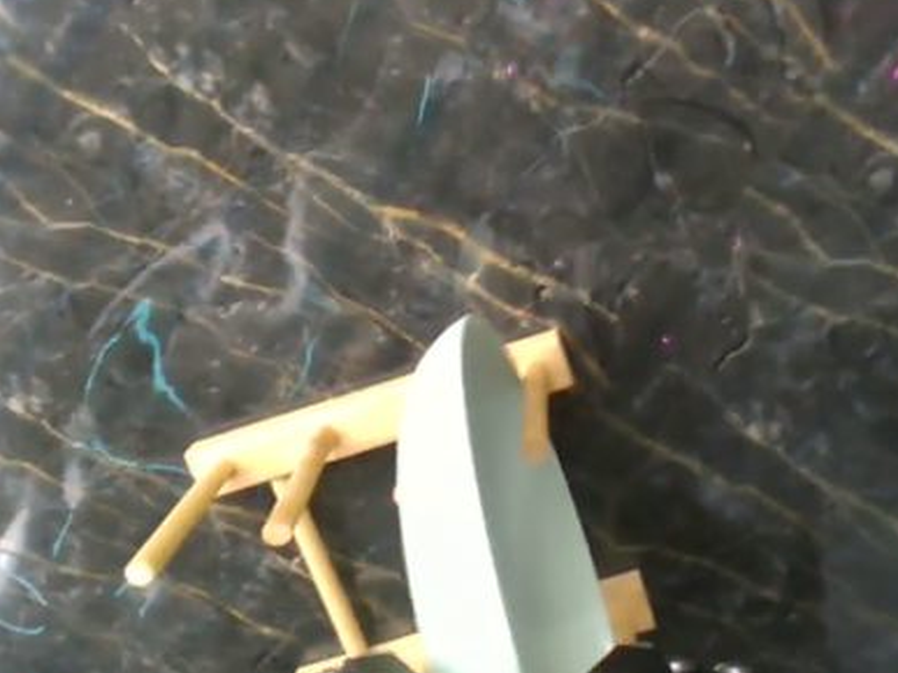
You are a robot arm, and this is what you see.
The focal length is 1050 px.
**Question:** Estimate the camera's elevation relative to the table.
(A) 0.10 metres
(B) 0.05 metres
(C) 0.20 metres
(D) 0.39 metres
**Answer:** (D)

